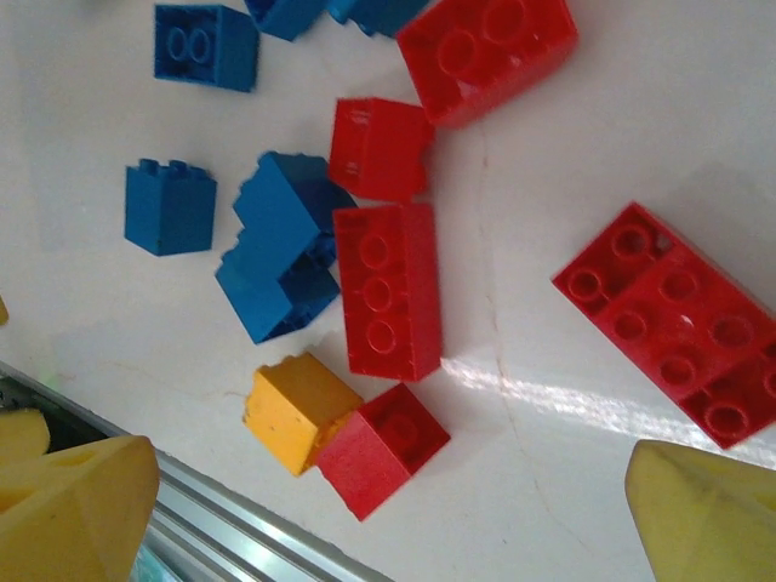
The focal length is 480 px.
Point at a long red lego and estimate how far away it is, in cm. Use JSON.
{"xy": [386, 243], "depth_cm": 16.9}
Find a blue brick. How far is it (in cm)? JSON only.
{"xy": [209, 41], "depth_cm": 20.1}
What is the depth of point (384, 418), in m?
0.183
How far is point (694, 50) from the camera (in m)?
0.127
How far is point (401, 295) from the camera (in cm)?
17.0
